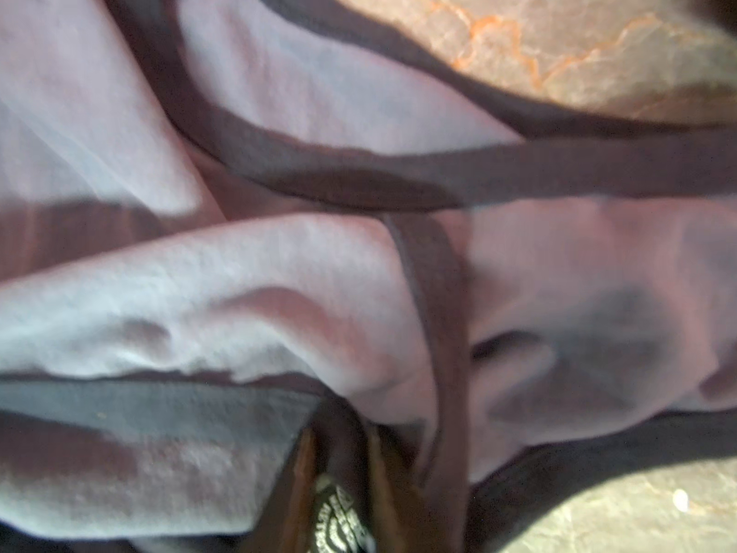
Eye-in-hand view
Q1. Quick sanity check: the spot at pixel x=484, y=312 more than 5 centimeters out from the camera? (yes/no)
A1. Yes

